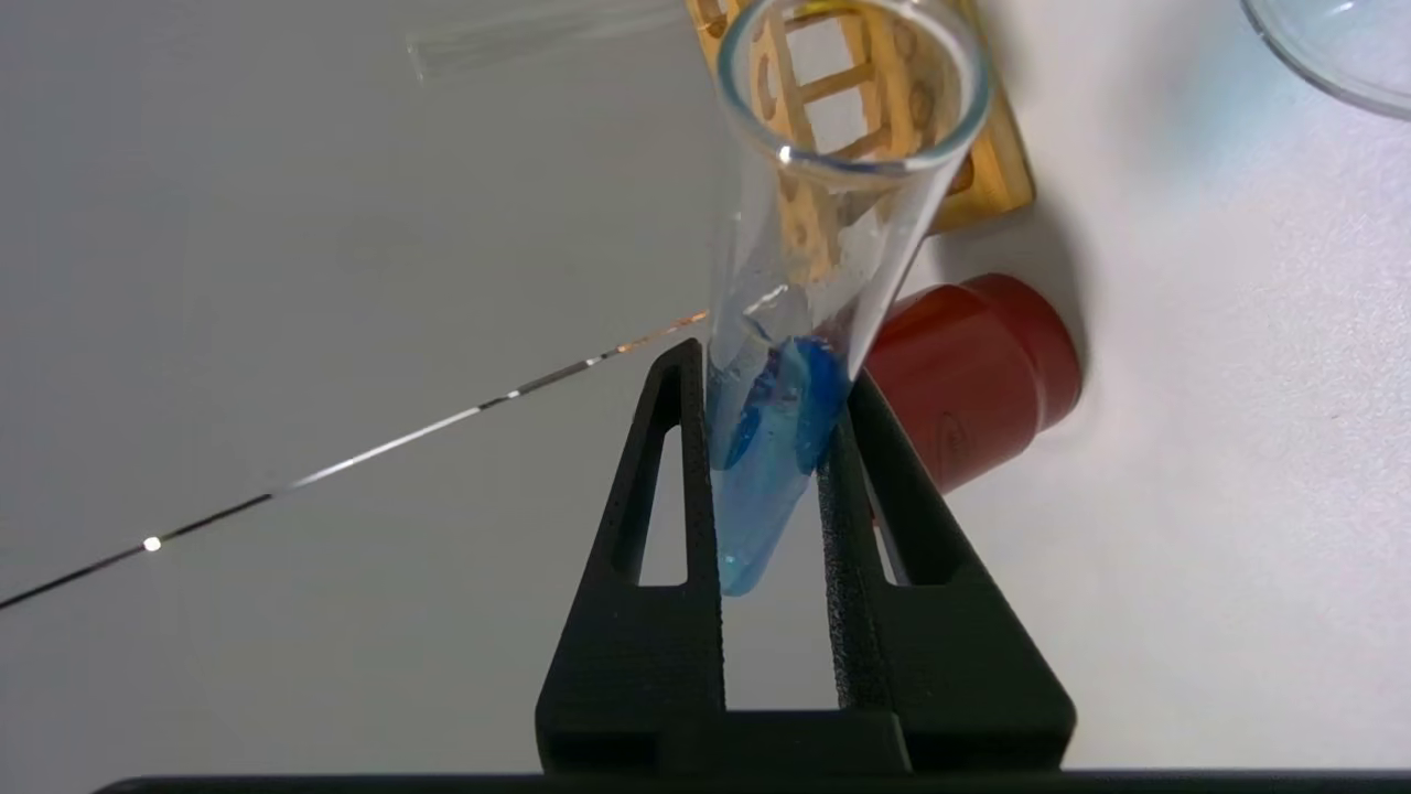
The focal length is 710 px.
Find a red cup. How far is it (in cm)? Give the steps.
Location: (972, 360)
Opposite edges: (932, 290), (1025, 448)
Apparent span = sqrt((1025 - 932)^2 + (448 - 290)^2) = 183 px
True span ≈ 7.1 cm
Depth = focal length * true span / apparent span = 710 * 7.1 / 183 = 27.5 cm
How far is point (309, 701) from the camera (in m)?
0.42
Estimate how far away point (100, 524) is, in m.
0.39
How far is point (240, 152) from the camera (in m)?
0.40
